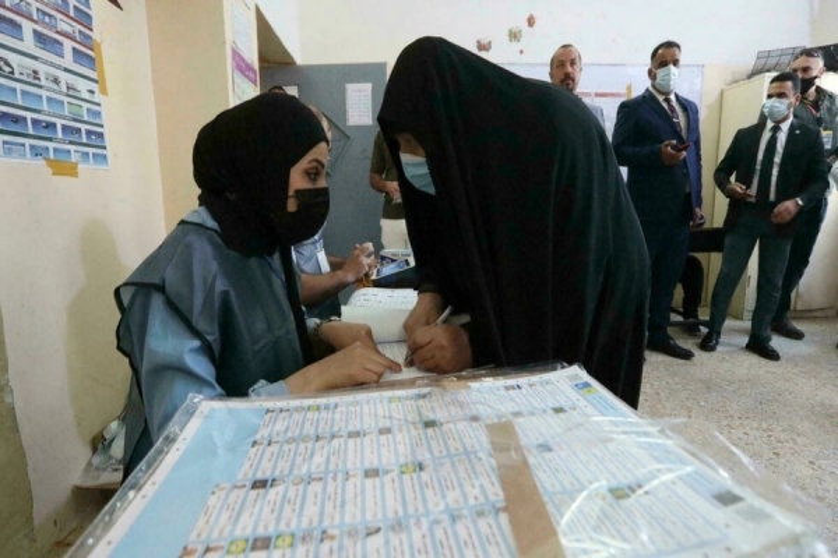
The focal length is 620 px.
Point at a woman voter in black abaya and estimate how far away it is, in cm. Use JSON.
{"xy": [513, 222], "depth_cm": 105.7}
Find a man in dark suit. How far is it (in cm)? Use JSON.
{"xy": [662, 183], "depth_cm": 326.7}
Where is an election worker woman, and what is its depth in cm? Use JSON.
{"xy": [238, 278], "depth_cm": 113.2}
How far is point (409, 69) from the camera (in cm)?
110.9
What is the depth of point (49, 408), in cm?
147.4
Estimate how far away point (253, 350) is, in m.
1.122
